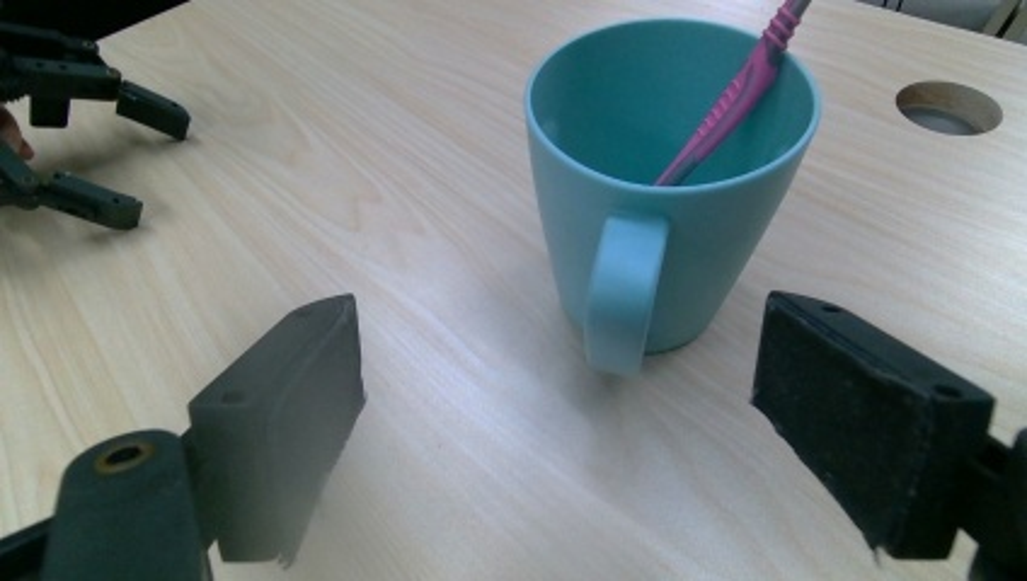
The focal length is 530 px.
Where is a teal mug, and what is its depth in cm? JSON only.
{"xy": [650, 245], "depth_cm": 13.6}
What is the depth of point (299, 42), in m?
0.412
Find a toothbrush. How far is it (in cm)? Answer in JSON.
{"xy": [754, 78], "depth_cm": 16.5}
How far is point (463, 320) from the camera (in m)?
0.240
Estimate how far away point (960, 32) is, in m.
0.328
